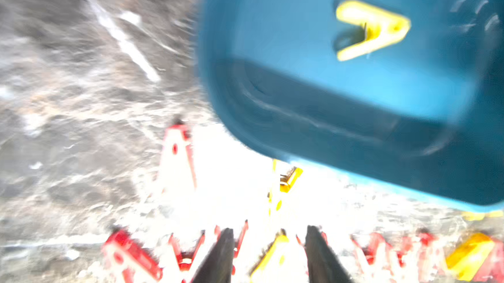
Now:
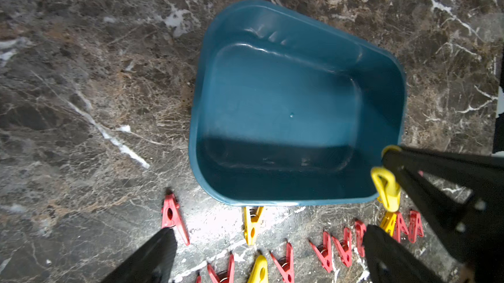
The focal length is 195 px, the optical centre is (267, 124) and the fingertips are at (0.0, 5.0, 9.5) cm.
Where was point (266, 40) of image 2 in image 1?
out of view
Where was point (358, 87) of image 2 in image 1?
[491, 36]
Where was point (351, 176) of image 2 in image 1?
[440, 168]
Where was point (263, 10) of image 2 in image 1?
out of view
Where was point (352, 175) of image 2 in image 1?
[441, 166]
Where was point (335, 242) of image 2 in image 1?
[388, 251]
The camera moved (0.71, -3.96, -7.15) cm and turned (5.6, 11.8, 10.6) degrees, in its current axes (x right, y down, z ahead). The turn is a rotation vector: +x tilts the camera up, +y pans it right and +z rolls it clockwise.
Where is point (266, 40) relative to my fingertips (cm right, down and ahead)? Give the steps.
Match in image 1: out of view, so can't triangulate
Estimated depth ≈ 21.9 cm
Right of the camera ≈ -0.1 cm
Down from the camera ≈ -8.9 cm
From the fingertips = (right, down, depth) - fingertips = (-0.1, -8.9, 21.9) - (0.0, 5.0, 9.5) = (-0.1, -13.9, 12.4) cm
Between the fingers? no
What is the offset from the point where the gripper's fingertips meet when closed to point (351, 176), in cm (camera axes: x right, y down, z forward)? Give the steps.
Match in image 1: (440, 168)
Lens distortion: small
Corrected for the turn = (440, 168) rotated by (-5.6, -11.8, -10.6) degrees = (387, 155)
Parallax in x = 387 - 351 = 36 px
Pixels from centre = 387 - 267 = 120 px
Depth = (focal length × move right - pixels from centre × move ahead) / parallax = (195 × 0.71 - 120 × (-7.15)) / 36 = (138.45 - (-858)) / 36 = 996.45 / 36 = 27.7 cm
Right of the camera ≈ 12.1 cm
Down from the camera ≈ 6.9 cm
From the fingertips = (right, down, depth) - fingertips = (12.1, 6.9, 27.7) - (0.0, 5.0, 9.5) = (12.1, 1.9, 18.2) cm
Between the fingers? no
